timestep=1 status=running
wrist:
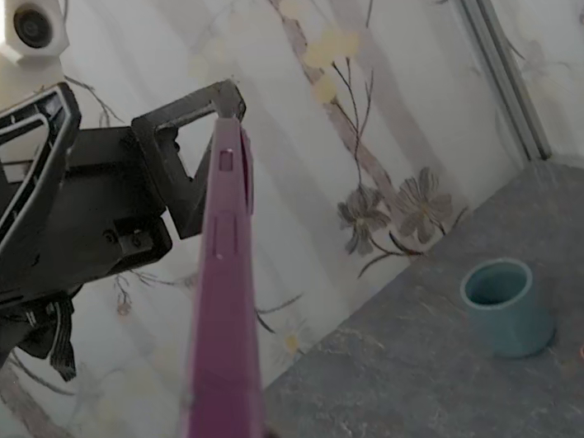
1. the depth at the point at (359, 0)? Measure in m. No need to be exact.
0.80 meters.
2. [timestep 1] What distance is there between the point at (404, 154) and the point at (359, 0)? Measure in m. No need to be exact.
0.23 meters.
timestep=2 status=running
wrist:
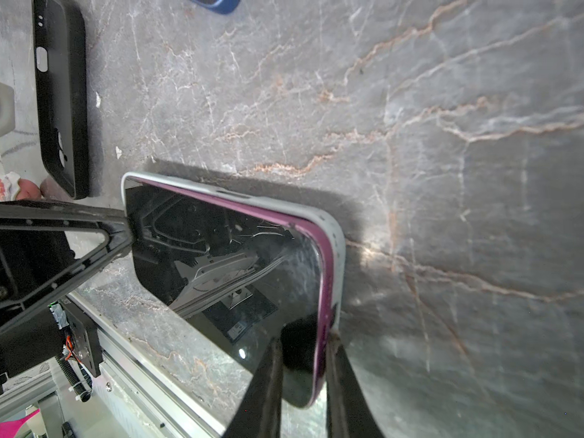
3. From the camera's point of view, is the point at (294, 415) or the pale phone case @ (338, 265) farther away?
The point at (294, 415).
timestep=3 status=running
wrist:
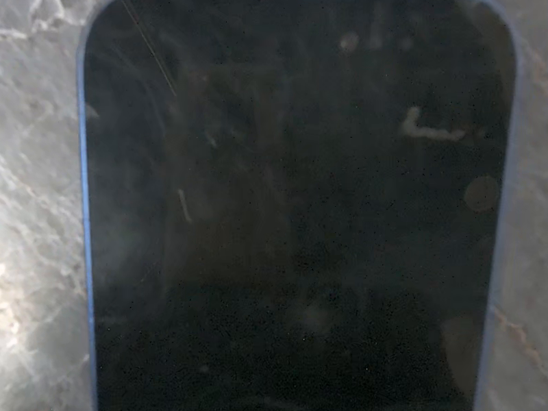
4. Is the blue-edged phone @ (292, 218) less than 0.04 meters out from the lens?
No.
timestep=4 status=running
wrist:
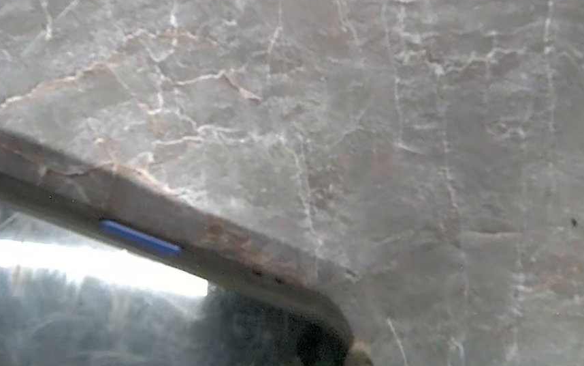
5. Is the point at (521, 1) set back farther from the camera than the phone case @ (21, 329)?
No.
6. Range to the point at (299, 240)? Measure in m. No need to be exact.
0.11 meters.
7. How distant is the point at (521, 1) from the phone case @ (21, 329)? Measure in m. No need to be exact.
0.13 meters.
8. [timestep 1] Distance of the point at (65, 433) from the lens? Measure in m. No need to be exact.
0.77 meters.
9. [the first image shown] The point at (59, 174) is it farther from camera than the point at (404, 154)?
No.
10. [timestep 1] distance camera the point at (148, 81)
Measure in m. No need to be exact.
0.70 meters.
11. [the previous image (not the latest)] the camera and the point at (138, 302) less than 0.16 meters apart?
Yes.
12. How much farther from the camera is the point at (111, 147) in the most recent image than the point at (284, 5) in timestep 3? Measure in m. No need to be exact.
0.03 meters.
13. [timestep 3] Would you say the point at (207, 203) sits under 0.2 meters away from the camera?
Yes.
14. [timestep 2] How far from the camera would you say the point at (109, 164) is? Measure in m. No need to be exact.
0.20 meters.
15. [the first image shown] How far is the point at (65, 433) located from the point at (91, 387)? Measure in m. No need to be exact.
0.07 meters.
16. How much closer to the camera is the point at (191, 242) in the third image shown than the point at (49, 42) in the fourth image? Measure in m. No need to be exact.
0.02 meters.
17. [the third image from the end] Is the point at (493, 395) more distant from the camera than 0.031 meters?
Yes.
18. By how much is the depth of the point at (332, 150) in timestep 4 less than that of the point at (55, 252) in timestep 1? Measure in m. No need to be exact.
0.14 meters.
